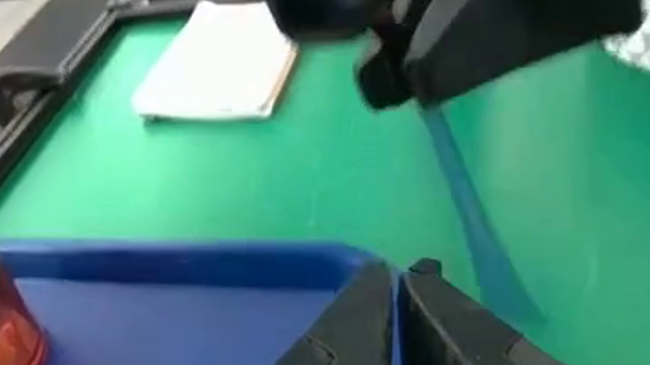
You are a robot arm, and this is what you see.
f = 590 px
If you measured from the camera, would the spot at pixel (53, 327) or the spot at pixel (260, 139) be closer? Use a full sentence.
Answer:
In the depth comparison of the spot at pixel (53, 327) and the spot at pixel (260, 139), the closer one is the spot at pixel (53, 327).
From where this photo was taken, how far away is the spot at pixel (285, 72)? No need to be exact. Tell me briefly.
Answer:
The spot at pixel (285, 72) is at a depth of 56cm.
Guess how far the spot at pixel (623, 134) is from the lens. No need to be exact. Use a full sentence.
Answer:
The z-distance from the camera to the spot at pixel (623, 134) is 43cm.
